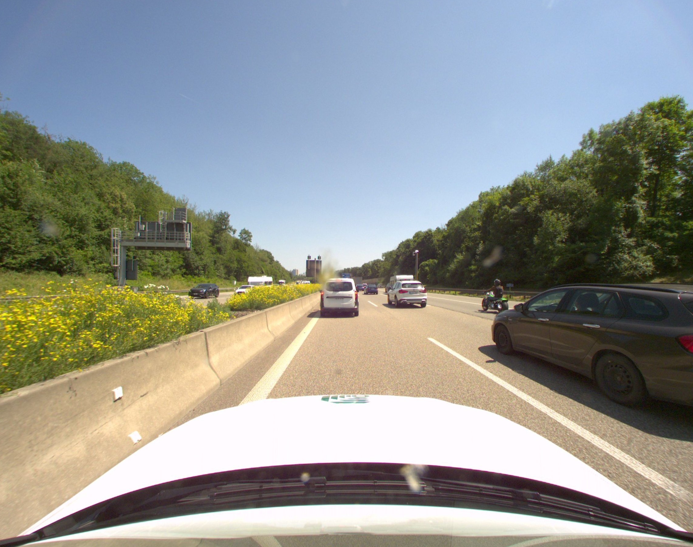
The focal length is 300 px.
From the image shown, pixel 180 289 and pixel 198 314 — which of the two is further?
pixel 180 289

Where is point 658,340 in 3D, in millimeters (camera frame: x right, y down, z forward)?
(3377, 721, 3258)

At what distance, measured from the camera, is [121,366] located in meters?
2.71

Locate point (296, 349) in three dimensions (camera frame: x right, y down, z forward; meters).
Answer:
(-1.19, 1.75, 6.82)

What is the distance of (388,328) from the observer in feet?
32.5

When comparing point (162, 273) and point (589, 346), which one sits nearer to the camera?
point (589, 346)

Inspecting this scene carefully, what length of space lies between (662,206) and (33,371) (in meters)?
45.4

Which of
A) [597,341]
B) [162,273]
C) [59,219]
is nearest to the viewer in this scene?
[597,341]

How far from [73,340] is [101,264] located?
151ft

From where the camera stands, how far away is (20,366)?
203 centimetres

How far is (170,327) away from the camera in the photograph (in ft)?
11.7

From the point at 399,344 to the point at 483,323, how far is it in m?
5.06

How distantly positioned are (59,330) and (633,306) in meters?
7.20

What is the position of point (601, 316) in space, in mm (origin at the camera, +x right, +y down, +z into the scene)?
(3455, 589, 4072)

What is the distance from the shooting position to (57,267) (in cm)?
3192

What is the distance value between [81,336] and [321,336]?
6.47m

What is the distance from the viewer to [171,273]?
5293cm

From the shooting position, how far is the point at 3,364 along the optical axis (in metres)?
1.87

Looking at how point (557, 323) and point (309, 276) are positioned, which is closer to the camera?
point (557, 323)

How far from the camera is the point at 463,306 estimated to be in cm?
1833

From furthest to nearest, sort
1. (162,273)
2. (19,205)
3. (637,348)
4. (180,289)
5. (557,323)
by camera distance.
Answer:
(162,273) > (180,289) > (19,205) > (557,323) > (637,348)

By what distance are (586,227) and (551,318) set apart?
3619cm

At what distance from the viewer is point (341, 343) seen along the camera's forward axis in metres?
7.49
